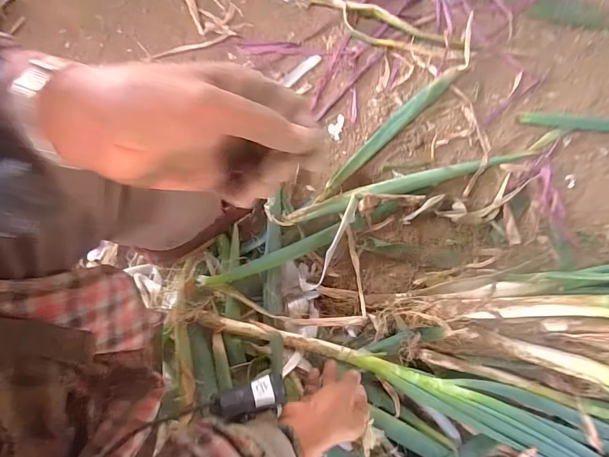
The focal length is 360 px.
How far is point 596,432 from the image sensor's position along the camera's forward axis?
0.57 metres

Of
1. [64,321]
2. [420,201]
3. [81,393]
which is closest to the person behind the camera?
[64,321]

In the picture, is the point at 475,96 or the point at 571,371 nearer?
the point at 571,371

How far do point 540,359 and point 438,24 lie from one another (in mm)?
622

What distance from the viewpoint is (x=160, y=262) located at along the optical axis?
612 millimetres

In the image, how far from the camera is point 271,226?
62.6 centimetres

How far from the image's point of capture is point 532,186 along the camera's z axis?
65.5 cm

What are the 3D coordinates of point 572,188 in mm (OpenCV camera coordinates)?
(487, -72, 659)

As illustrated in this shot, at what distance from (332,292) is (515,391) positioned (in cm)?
33.0

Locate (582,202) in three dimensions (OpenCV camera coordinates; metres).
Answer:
(0.505, -0.047, 0.660)

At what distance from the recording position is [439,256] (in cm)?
64.9

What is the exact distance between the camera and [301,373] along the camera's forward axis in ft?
1.75

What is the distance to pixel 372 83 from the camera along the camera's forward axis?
69.1 centimetres

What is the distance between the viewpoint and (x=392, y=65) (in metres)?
0.70

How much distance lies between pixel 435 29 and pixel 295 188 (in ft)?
1.34

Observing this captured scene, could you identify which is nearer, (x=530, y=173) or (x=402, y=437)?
(x=402, y=437)

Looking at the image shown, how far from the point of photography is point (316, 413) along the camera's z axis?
1.188ft

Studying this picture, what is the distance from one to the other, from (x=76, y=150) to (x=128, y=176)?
1.08 inches

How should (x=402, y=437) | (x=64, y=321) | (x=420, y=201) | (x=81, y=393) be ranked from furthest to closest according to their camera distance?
(x=420, y=201)
(x=402, y=437)
(x=81, y=393)
(x=64, y=321)

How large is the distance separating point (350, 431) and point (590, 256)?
0.57 meters

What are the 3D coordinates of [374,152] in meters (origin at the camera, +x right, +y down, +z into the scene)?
(0.129, -0.139, 0.667)

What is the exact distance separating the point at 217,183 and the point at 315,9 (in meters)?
0.63
